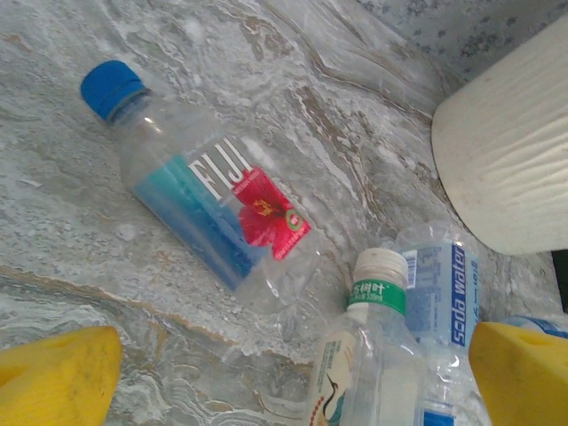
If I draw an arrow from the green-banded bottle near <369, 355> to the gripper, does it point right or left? left
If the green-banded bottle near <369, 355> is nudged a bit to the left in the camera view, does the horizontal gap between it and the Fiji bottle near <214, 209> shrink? yes
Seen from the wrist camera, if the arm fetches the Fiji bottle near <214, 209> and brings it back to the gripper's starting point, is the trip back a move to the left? no
